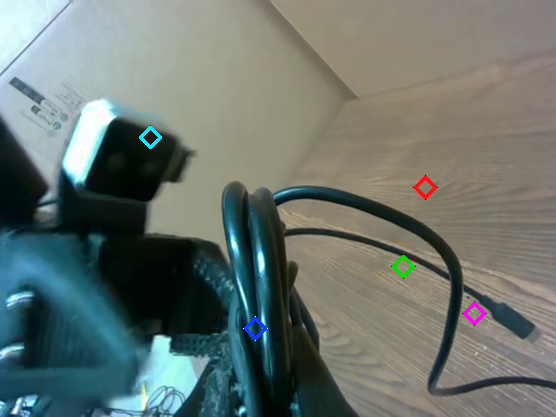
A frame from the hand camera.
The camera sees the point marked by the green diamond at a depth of 542 mm.
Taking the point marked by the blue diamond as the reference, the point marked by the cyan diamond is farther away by 114 mm.
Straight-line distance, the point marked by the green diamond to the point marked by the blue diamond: 507 mm.
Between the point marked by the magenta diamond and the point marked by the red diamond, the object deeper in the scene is the point marked by the red diamond.
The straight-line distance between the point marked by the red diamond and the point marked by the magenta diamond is 244 mm.
